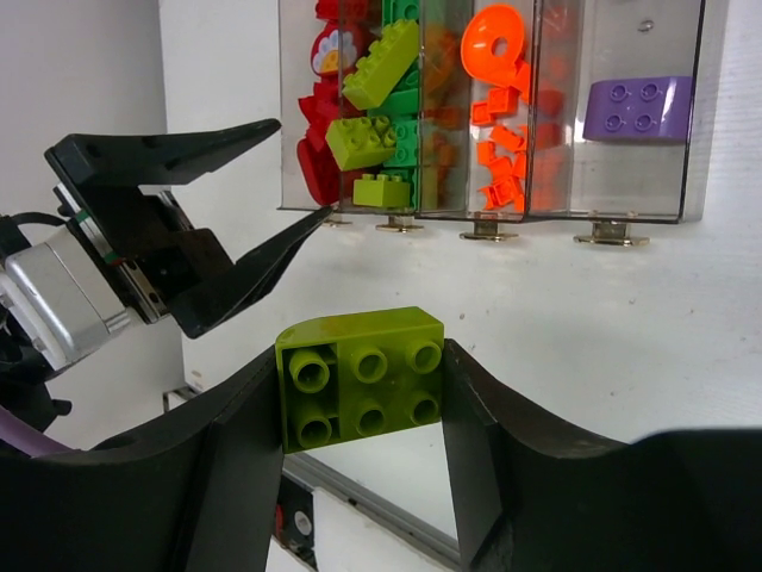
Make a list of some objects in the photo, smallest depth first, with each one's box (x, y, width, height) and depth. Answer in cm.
1. purple toy brick: [583, 76, 110, 67]; 24.9 cm
2. small orange plastic piece: [511, 61, 21, 43]; 30.2 cm
3. small orange plastic piece: [461, 4, 64, 83]; 30.8 cm
4. small orange plastic piece: [487, 87, 32, 29]; 31.7 cm
5. small orange plastic piece: [512, 153, 15, 26]; 32.2 cm
6. small orange plastic piece: [489, 125, 37, 28]; 32.2 cm
7. small orange plastic piece: [487, 156, 26, 26]; 33.0 cm
8. small orange plastic piece: [471, 101, 23, 25]; 33.5 cm
9. small orange plastic piece: [476, 141, 20, 25]; 33.7 cm
10. red toy piece: [311, 23, 57, 56]; 37.6 cm
11. red toy piece: [296, 139, 43, 67]; 41.6 cm

